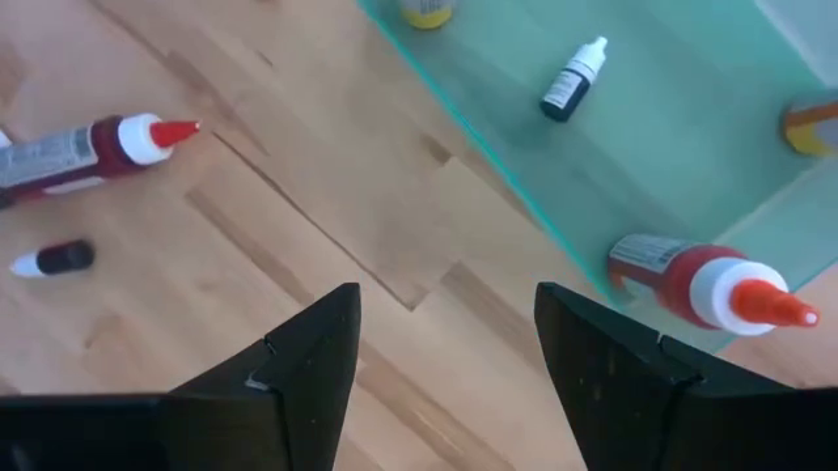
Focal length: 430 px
If a person has spotted the small dark bottle at (x=568, y=89), is looking rightward in the picture the right advice for finding the larger red bottle at (x=62, y=164)? Answer: No.
Cropping steadily from the right border, which object starts losing pixels first: the larger red bottle at (x=62, y=164) or the small dark bottle at (x=568, y=89)? Answer: The small dark bottle.
